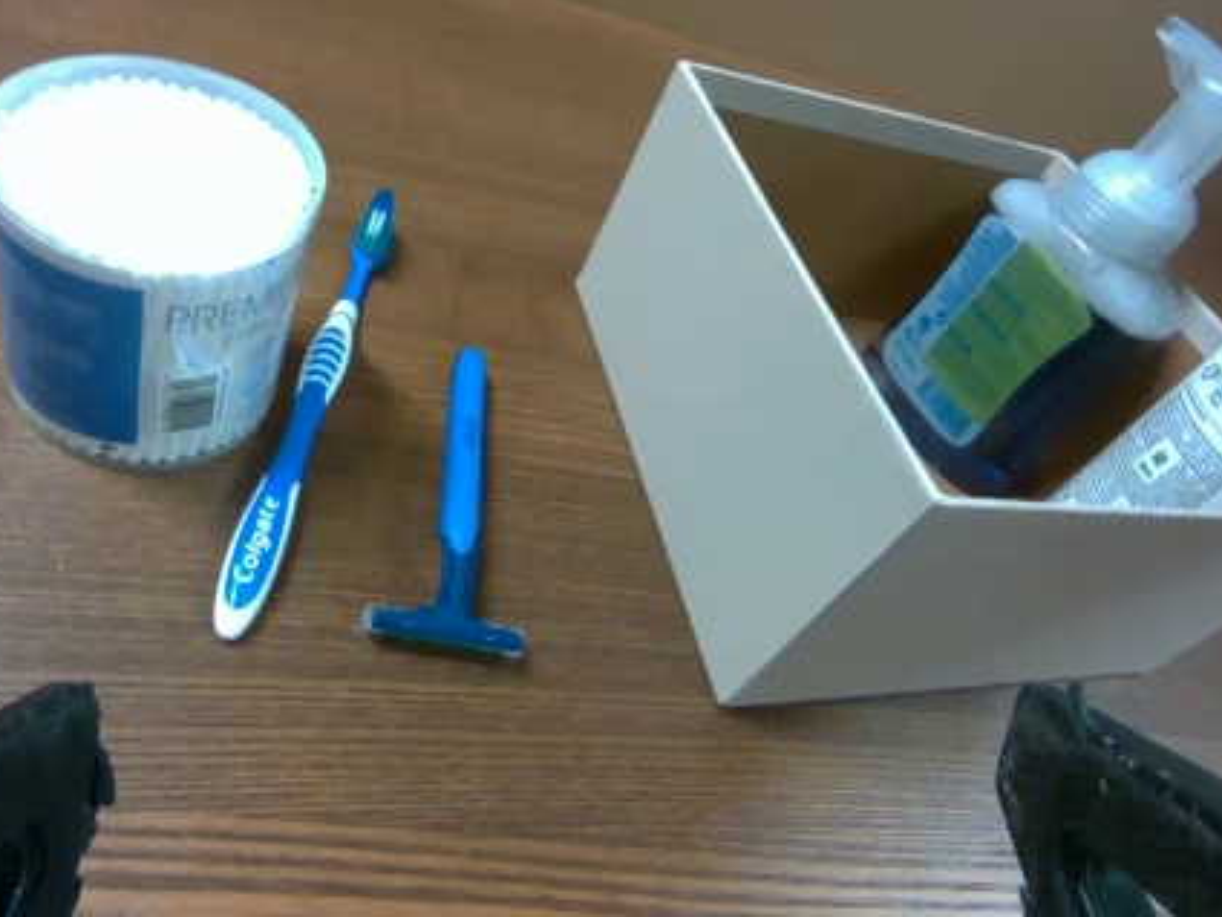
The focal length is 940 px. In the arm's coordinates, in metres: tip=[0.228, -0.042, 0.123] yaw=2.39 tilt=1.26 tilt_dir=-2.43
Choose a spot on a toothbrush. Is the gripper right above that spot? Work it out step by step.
Toothbrush: pixel (263, 529)
Where the gripper would land: below the picture
Error right in the picture ~ -0.037 m
Error up in the picture ~ 0.107 m
Picture right, in the arm's axes = (cos(yaw), sin(yaw)) = (cos(2.39), sin(2.39)) = (-0.731, 0.683)
Picture up, in the arm's axes = (-sin(yaw), cos(yaw)) = (-0.683, -0.731)
Move = error right * picture right + error up * picture up = -0.037 * (-0.731, 0.683) + 0.107 * (-0.683, -0.731) = (-0.046, -0.103) m
Goal = tip + move = (0.228, -0.042) + (-0.046, -0.103) = (0.182, -0.145) m
Distance to move = sqrt((-0.046)**2 + (-0.103)**2) = 0.113 m
Lined up (within 0.02 m)? 0.113 >= 0.02, so no
